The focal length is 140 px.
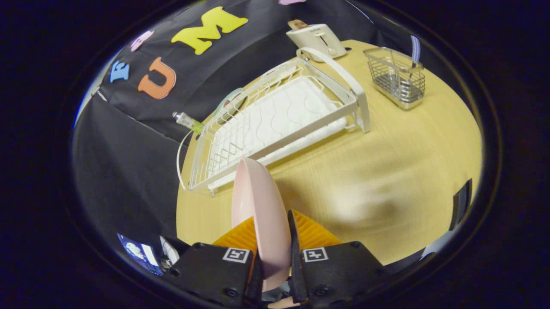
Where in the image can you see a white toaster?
(316, 38)

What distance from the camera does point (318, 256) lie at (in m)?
0.056

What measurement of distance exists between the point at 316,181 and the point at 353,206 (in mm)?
80

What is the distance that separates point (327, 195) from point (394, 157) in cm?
12.9

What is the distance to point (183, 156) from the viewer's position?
2.928ft

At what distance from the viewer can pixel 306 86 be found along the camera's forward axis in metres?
0.324

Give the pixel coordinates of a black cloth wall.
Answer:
[129, 171]

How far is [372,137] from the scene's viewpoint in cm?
19.0

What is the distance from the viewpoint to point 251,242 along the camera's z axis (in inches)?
3.22

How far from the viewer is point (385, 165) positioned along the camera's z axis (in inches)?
6.39

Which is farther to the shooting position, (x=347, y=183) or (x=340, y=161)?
(x=340, y=161)

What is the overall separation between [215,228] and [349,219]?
34.5 centimetres

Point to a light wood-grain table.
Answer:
[399,141]

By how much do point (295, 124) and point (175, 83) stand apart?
2.663 ft

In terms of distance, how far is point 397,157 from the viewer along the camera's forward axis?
15.2cm

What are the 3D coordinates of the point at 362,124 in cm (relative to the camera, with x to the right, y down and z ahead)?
(14.2, -6.6, 20.0)

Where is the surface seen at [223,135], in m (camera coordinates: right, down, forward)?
(-0.196, -0.090, 0.458)

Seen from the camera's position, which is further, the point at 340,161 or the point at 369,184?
the point at 340,161

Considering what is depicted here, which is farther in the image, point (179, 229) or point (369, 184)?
point (179, 229)

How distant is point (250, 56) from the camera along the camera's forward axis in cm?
51.0
